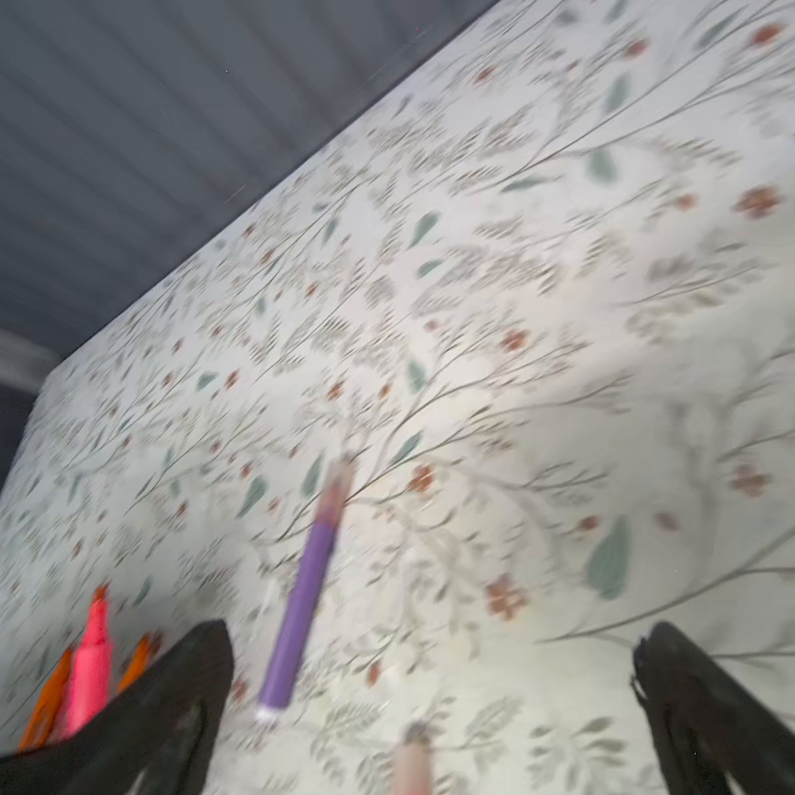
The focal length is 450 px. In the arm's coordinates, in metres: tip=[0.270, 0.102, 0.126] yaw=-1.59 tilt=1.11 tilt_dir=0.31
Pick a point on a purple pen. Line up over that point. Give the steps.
Purple pen: at (301, 608)
Going straight down, the gripper lands at: (587, 661)
Error right in the picture ≈ -0.152 m
Error up in the picture ≈ 0.027 m
Picture right, in the arm's axes = (cos(yaw), sin(yaw)) = (cos(-1.59), sin(-1.59)) = (-0.019, -1.000)
Picture up, in the arm's axes = (-sin(yaw), cos(yaw)) = (1.000, -0.019)
Move = error right · picture right + error up · picture up = -0.152 · (-0.019, -1.000) + 0.027 · (1.000, -0.019) = (0.030, 0.151) m
Target = tip + move = (0.270, 0.102) + (0.030, 0.151) = (0.300, 0.253) m
Distance to move = √(0.030² + 0.151²) = 0.154 m
Lined up before moving (within 0.02 m)? 0.154 ≥ 0.02, so no
